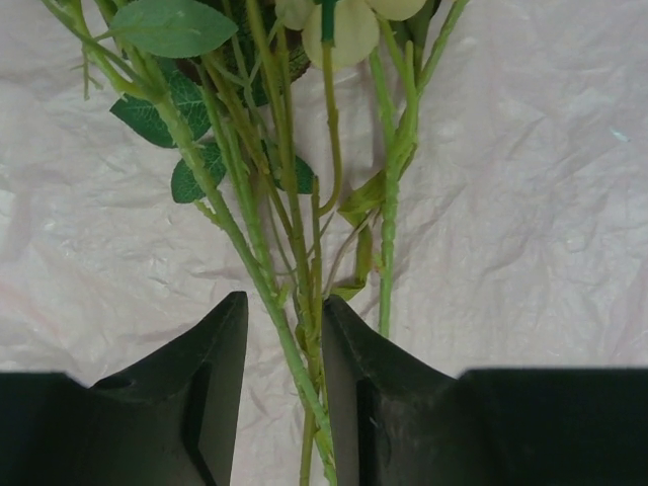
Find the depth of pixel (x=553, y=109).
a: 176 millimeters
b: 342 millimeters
a
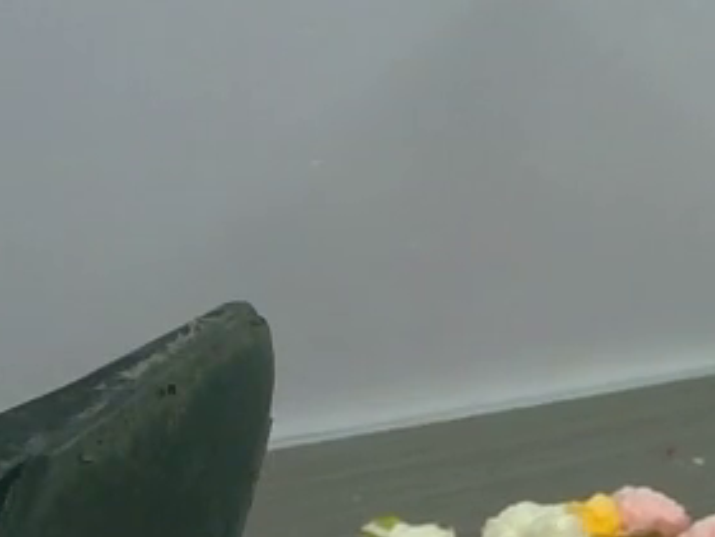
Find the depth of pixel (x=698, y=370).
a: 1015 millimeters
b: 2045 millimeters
a
